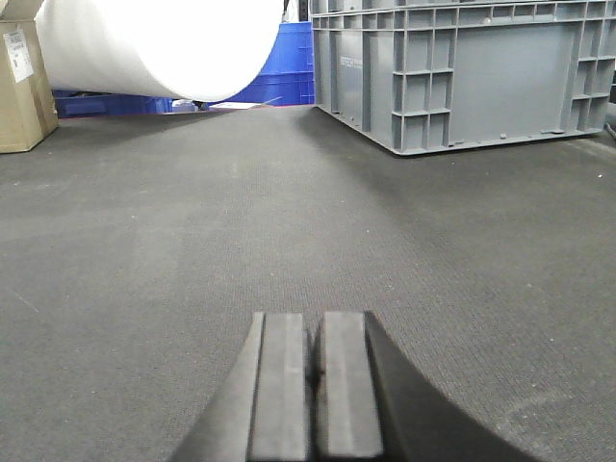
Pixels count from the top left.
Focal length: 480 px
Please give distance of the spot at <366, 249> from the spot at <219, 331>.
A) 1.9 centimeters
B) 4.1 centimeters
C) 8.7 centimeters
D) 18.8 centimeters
D
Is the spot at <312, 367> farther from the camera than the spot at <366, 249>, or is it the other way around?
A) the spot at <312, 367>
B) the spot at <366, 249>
B
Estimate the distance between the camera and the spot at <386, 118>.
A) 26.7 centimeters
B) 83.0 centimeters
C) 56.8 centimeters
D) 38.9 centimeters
B
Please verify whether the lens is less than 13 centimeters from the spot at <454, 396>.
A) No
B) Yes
A
